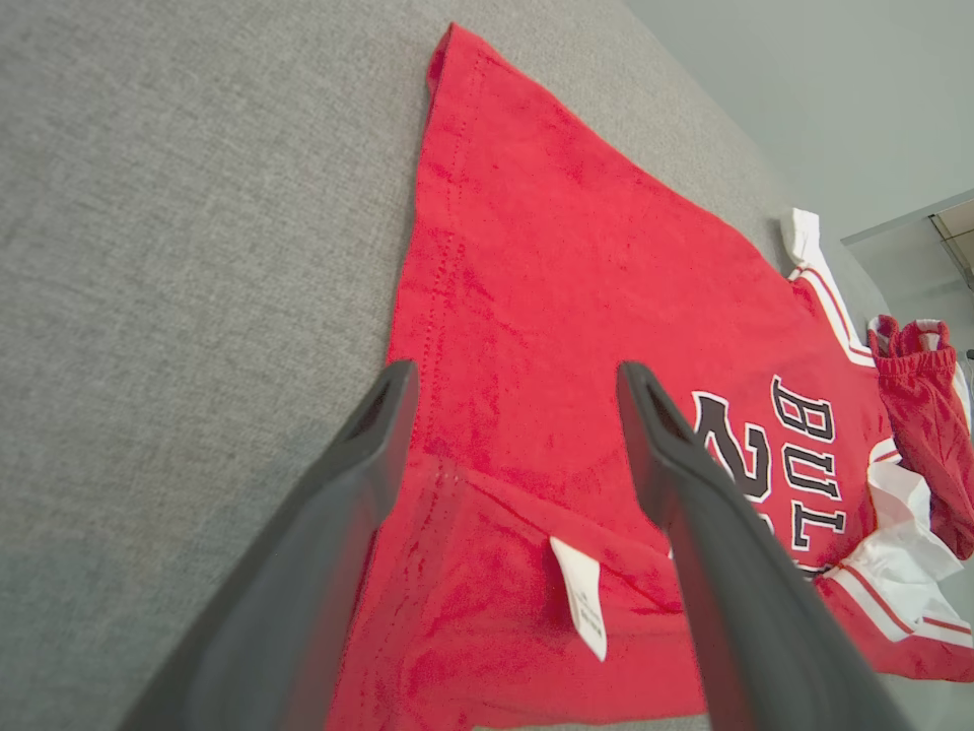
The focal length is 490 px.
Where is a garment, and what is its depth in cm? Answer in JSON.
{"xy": [920, 374], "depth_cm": 38.1}
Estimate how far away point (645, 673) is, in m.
0.17
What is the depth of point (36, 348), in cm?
10.3
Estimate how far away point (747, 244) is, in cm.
27.1
